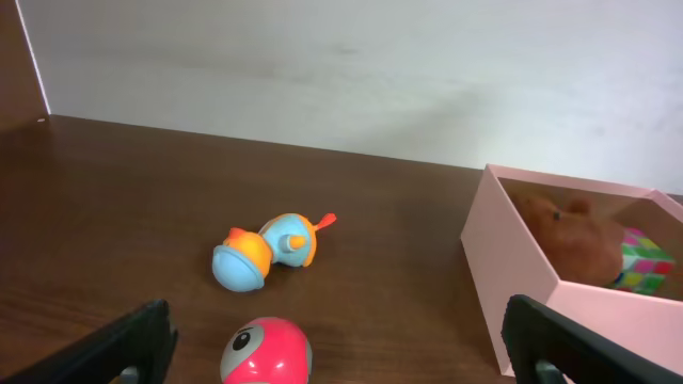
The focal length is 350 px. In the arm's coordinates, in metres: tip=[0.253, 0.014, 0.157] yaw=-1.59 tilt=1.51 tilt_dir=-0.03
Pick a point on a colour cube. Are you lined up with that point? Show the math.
Colour cube: at (648, 262)
Spot straight below the gripper: below the image
Gap right in the image: about 0.321 m
Gap up in the image: about 0.197 m
Image right, in the arm's axes = (cos(yaw), sin(yaw)) = (cos(-1.59), sin(-1.59)) = (-0.019, -1.000)
Image up, in the arm's axes = (-sin(yaw), cos(yaw)) = (1.000, -0.019)
Move = gap right * image right + gap up * image up = 0.321 * (-0.019, -1.000) + 0.197 * (1.000, -0.019) = (0.191, -0.325) m
Goal = tip + move = (0.253, 0.014) + (0.191, -0.325) = (0.444, -0.311) m
Length of the move = sqrt(0.191^2 + (-0.325)^2) = 0.377 m
Lined up (within 0.02 m)? 0.377 >= 0.02, so no
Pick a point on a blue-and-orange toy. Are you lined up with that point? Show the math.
Blue-and-orange toy: at (283, 244)
Spot straight below the gripper: below the image
Gap right in the image: about -0.040 m
Gap up in the image: about 0.196 m
Image right, in the arm's axes = (cos(yaw), sin(yaw)) = (cos(-1.59), sin(-1.59)) = (-0.019, -1.000)
Image up, in the arm's axes = (-sin(yaw), cos(yaw)) = (1.000, -0.019)
Move = gap right * image right + gap up * image up = -0.040 * (-0.019, -1.000) + 0.196 * (1.000, -0.019) = (0.197, 0.036) m
Goal = tip + move = (0.253, 0.014) + (0.197, 0.036) = (0.450, 0.050) m
Length of the move = sqrt(0.197^2 + 0.036^2) = 0.200 m
Lined up (within 0.02 m)? 0.200 >= 0.02, so no
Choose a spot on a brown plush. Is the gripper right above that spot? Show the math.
Brown plush: at (580, 238)
Spot straight below the gripper: below the image
Gap right in the image: about 0.238 m
Gap up in the image: about 0.196 m
Image right, in the arm's axes = (cos(yaw), sin(yaw)) = (cos(-1.59), sin(-1.59)) = (-0.019, -1.000)
Image up, in the arm's axes = (-sin(yaw), cos(yaw)) = (1.000, -0.019)
Move = gap right * image right + gap up * image up = 0.238 * (-0.019, -1.000) + 0.196 * (1.000, -0.019) = (0.191, -0.242) m
Goal = tip + move = (0.253, 0.014) + (0.191, -0.242) = (0.444, -0.228) m
Length of the move = sqrt(0.191^2 + (-0.242)^2) = 0.308 m
Lined up (within 0.02 m)? 0.308 >= 0.02, so no
